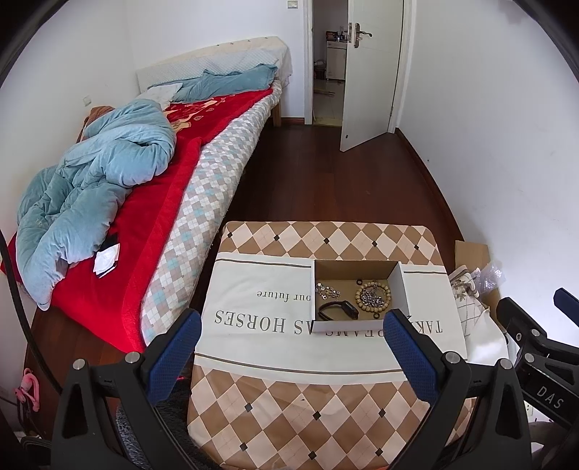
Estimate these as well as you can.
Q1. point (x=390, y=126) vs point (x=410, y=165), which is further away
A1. Point (x=390, y=126).

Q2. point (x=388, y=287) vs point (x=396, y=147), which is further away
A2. Point (x=396, y=147).

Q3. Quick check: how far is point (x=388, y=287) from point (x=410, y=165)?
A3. Approximately 1.57 m.

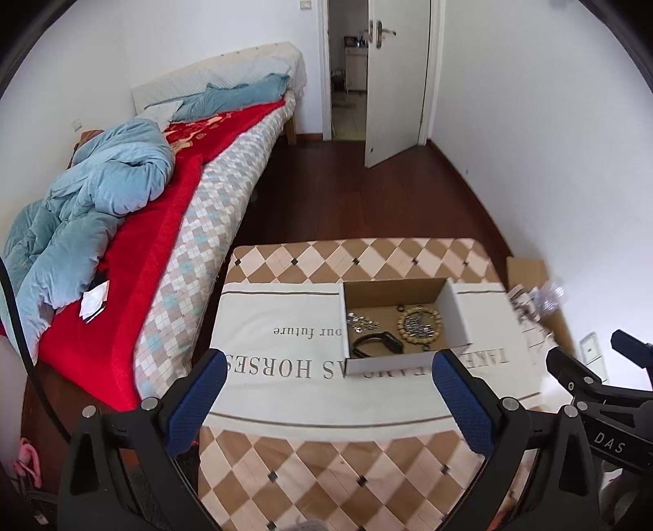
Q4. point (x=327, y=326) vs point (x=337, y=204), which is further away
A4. Point (x=337, y=204).

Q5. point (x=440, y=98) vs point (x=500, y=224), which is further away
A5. Point (x=440, y=98).

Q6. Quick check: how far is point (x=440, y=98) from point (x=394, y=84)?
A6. Approximately 0.54 m.

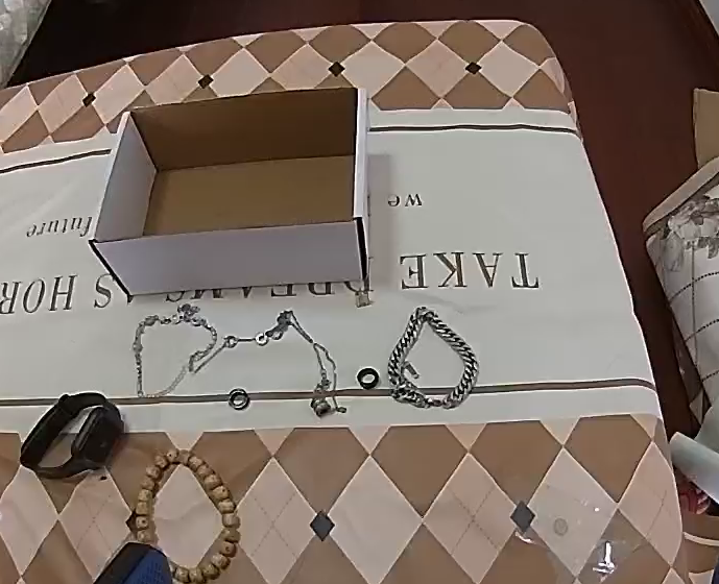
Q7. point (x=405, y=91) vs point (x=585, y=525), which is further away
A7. Point (x=405, y=91).

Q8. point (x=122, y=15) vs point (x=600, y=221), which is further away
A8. Point (x=122, y=15).

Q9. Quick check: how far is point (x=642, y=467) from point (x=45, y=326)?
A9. Approximately 0.44 m.

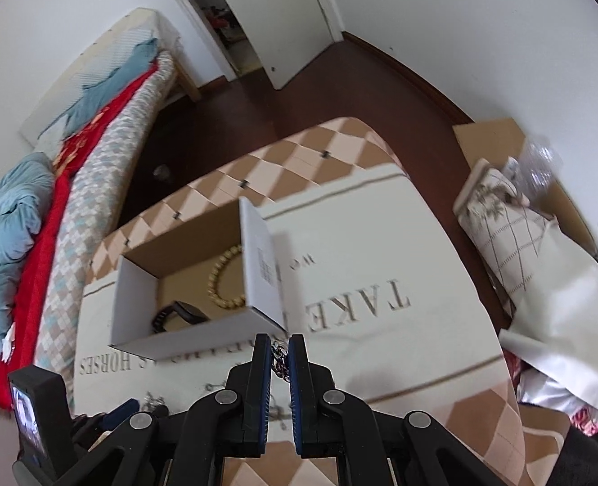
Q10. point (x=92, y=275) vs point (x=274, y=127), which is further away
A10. Point (x=274, y=127).

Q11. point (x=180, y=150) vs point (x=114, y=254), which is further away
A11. Point (x=180, y=150).

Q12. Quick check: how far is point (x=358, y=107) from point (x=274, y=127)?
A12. Approximately 0.41 m.

